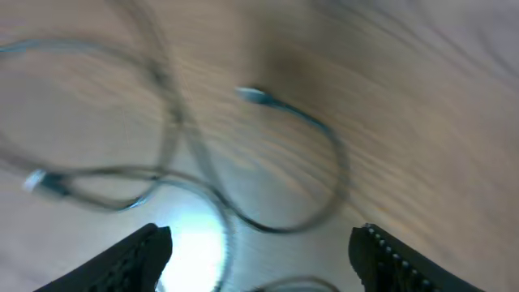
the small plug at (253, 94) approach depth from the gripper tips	8.0 inches
